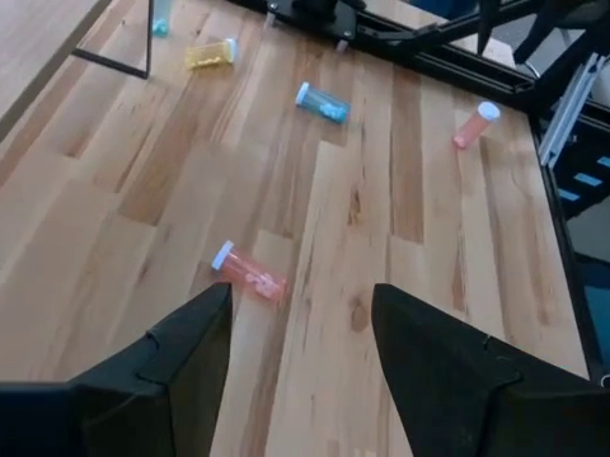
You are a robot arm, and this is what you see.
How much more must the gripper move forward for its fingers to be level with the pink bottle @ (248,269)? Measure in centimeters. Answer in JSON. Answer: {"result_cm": 23.0}
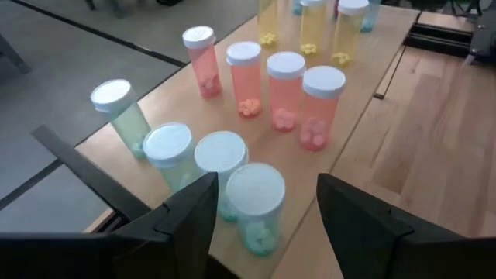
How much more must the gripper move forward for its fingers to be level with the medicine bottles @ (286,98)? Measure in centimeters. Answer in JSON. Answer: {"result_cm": 8.9}
